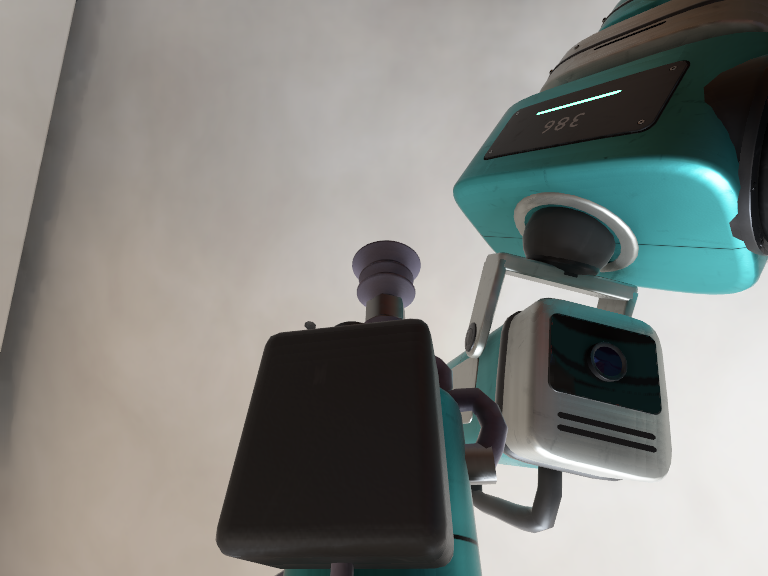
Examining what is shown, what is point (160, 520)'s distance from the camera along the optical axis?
3.513 ft

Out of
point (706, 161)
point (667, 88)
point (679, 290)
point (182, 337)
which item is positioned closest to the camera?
point (706, 161)

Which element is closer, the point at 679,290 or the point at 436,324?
the point at 679,290

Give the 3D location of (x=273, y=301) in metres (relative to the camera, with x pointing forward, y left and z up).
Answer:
(1.009, 0.300, -0.037)

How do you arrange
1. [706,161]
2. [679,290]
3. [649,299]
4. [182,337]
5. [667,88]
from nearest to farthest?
[706,161], [667,88], [679,290], [649,299], [182,337]

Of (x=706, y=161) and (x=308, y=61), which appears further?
(x=308, y=61)

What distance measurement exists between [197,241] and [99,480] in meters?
0.785

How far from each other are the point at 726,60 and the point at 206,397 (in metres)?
1.173

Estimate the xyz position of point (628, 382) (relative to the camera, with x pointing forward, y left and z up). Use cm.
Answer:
(22.7, -14.9, -5.8)

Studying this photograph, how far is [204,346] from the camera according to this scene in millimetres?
1052

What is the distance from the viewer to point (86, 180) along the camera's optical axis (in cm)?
115.4

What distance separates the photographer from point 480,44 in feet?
2.968

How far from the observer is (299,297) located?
993 mm

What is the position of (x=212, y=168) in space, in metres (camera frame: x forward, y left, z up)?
(1.058, 0.489, 0.340)

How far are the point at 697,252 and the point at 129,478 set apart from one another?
140.9 centimetres

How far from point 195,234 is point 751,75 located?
3.734 ft

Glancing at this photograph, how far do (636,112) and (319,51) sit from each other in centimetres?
97.7

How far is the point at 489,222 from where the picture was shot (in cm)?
37.6

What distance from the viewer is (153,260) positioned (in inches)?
43.10

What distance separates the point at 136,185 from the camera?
111.3 cm

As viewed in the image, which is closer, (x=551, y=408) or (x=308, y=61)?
(x=551, y=408)

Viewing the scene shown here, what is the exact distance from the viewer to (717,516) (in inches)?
30.69

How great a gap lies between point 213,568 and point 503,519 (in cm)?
110.4
